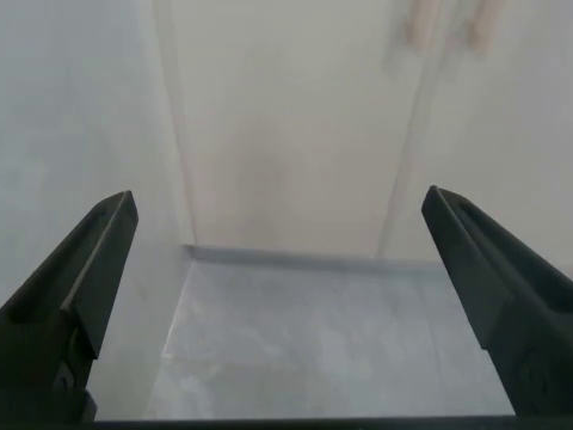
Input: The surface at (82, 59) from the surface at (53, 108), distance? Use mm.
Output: Roughly 83 millimeters in a straight line.
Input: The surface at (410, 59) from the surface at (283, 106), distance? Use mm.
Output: Roughly 204 millimeters in a straight line.
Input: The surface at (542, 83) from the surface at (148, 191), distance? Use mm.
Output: Roughly 645 millimeters in a straight line.
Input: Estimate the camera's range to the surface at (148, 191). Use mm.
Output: The surface at (148, 191) sits about 641 millimeters away.
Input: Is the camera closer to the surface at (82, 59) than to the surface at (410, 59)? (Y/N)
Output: Y
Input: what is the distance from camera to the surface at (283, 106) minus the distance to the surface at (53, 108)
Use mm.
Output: Around 274 millimeters, I think.
